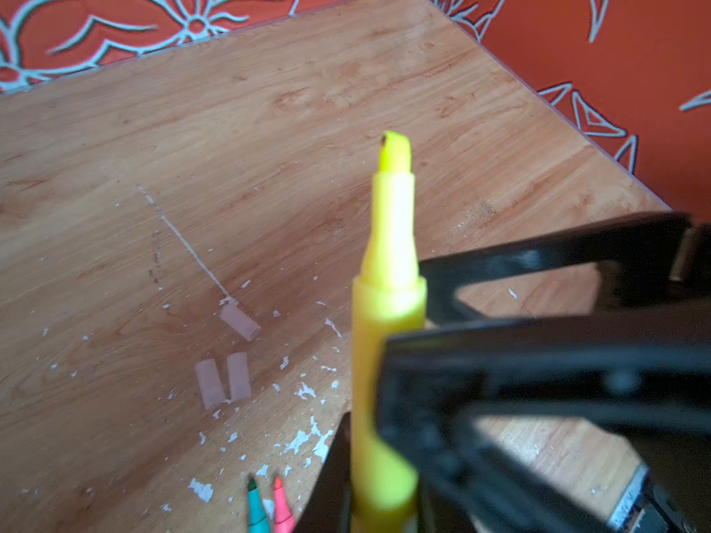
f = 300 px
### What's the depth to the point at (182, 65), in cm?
42.7 centimetres from the camera.

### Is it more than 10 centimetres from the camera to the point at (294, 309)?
yes

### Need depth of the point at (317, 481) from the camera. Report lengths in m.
The camera is 0.066 metres from the point at (317, 481).

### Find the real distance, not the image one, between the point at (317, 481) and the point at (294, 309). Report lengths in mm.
245 millimetres

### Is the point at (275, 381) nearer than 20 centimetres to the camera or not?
no

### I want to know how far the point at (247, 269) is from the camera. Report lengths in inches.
The depth is 12.6 inches.

